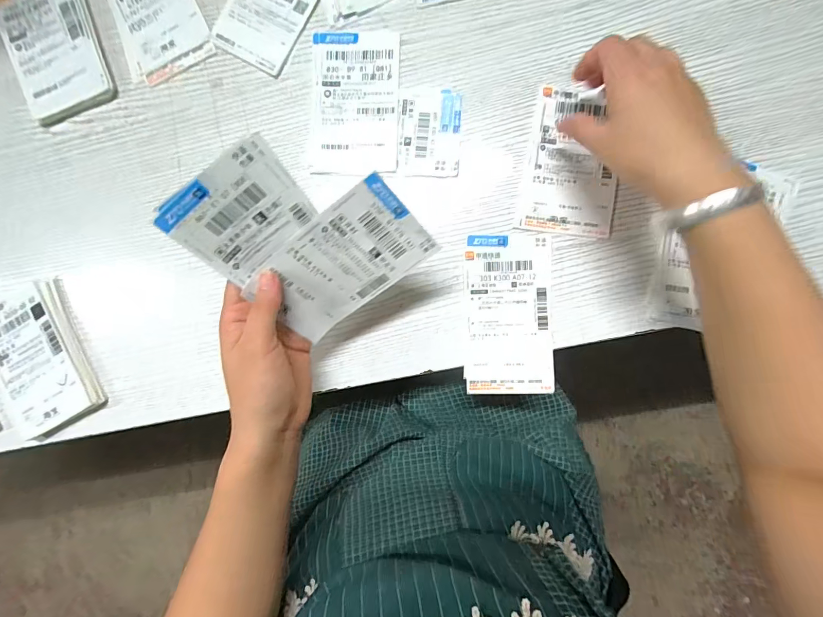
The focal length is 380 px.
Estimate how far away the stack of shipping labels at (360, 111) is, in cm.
35.2
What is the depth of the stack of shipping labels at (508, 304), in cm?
34.1
